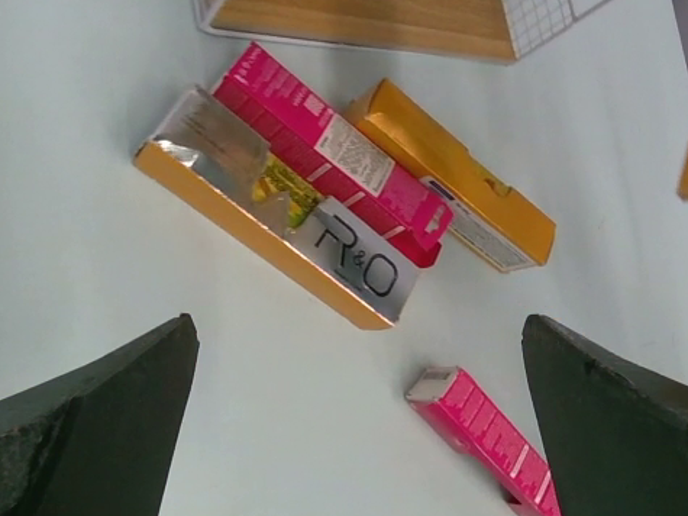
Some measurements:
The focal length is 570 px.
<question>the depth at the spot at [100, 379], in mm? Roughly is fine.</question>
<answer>About 103 mm</answer>
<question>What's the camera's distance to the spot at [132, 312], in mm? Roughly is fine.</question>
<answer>About 324 mm</answer>
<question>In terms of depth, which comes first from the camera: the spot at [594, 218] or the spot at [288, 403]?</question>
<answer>The spot at [288, 403]</answer>
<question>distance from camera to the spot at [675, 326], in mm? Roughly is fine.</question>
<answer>About 597 mm</answer>
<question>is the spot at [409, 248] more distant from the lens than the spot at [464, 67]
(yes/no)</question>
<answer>No</answer>
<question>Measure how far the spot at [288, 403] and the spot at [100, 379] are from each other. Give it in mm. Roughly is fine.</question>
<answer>About 268 mm</answer>
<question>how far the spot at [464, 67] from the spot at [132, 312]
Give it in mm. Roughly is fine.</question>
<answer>About 350 mm</answer>
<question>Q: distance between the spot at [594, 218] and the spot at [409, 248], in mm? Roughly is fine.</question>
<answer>About 252 mm</answer>
